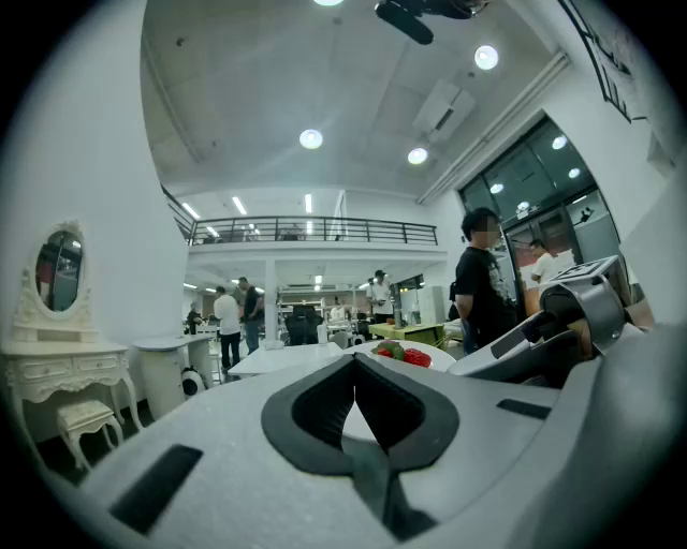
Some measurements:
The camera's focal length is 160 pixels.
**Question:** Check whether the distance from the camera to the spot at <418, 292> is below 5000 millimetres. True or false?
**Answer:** False.

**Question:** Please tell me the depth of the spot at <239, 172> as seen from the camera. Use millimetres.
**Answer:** 4064 millimetres.

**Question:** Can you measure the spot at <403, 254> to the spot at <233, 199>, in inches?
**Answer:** 269.8 inches.

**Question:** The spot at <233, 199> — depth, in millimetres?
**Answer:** 5470 millimetres.

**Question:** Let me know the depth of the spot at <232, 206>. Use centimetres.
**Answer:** 577.9 centimetres.

